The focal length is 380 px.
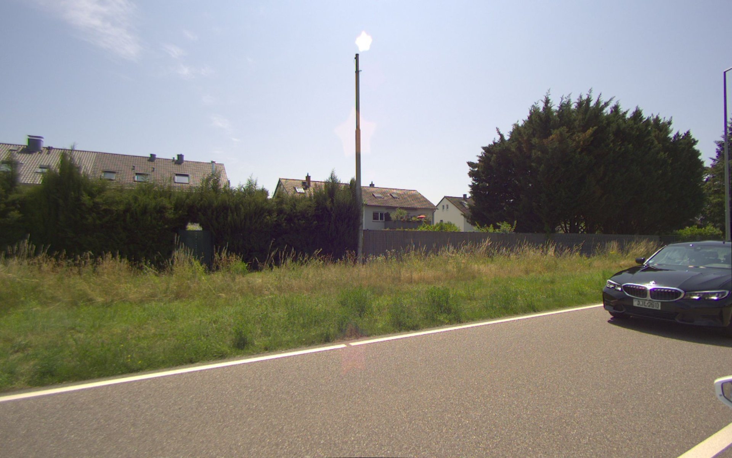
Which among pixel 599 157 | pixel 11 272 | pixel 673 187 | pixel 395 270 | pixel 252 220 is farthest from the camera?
pixel 673 187

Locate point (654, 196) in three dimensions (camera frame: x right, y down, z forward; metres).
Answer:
(20.36, -2.41, 26.77)

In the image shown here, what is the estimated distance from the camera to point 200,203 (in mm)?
15127

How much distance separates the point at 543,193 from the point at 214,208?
20.4m

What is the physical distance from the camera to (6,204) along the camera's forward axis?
12357 millimetres

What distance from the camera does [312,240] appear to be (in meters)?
17.6

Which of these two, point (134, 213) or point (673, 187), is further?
point (673, 187)

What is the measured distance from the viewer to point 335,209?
1775 cm

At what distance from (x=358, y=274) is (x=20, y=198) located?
39.1ft

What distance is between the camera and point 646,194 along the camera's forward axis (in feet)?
86.1

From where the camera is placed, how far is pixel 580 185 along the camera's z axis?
937 inches

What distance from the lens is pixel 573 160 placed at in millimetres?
23142

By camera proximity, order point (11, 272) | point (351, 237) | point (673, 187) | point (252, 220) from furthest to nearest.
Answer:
point (673, 187) > point (351, 237) > point (252, 220) > point (11, 272)

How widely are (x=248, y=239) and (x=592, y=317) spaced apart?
13051mm

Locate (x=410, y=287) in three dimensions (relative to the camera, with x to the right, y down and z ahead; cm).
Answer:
(107, 141, 979)

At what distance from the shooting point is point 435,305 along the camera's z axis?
7180 millimetres

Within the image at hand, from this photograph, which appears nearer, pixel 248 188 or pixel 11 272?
pixel 11 272

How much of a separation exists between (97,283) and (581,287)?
1120cm

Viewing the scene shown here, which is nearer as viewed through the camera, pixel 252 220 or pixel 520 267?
pixel 520 267

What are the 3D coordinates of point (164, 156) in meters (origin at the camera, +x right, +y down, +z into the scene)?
(-23.68, -8.42, 43.52)

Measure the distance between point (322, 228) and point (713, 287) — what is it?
13.9 m

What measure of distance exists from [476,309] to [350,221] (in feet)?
37.0

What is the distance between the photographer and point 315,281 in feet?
31.6
